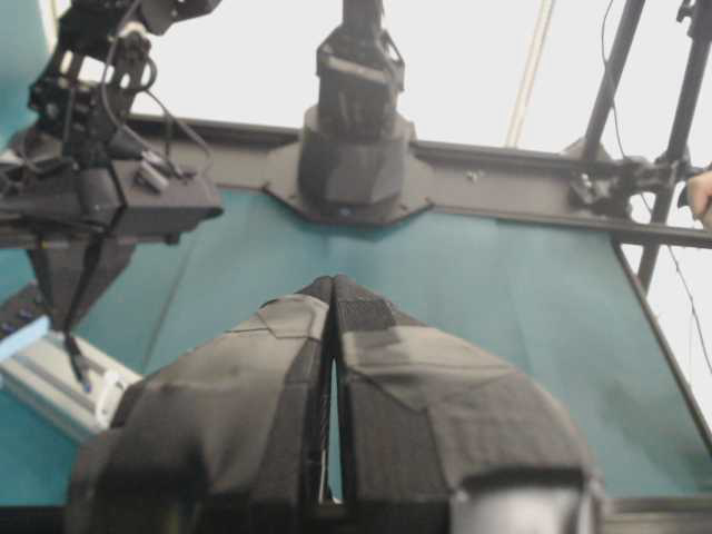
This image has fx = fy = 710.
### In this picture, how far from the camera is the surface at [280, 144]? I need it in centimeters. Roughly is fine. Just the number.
95

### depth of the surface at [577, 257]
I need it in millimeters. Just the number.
788

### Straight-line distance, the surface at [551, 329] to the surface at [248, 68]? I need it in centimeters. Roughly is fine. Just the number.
98

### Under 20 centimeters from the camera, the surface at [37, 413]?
Nope.

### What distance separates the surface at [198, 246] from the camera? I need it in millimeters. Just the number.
741

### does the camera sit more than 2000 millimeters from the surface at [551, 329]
Nope.

